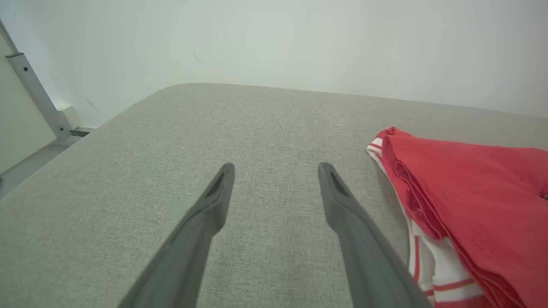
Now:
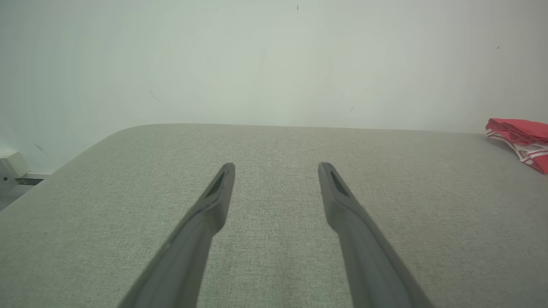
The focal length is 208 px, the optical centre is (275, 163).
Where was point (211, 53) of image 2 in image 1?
[256, 12]
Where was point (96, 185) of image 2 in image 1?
[155, 128]
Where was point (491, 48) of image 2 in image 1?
out of view
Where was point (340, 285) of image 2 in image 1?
[391, 229]
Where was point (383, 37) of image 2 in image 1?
[445, 0]
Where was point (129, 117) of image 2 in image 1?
[173, 77]
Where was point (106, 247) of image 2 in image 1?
[171, 177]
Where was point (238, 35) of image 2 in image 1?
out of view
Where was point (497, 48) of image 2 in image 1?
out of view
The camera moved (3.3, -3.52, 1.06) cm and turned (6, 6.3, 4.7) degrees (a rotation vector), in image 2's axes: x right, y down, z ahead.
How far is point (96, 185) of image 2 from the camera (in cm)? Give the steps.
Match in image 1: (155, 128)
Lens distortion: too large to triangulate
Estimated depth ~ 27.5 cm
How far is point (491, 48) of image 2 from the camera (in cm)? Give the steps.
Match in image 1: out of view, so can't triangulate
Estimated depth ~ 54.2 cm
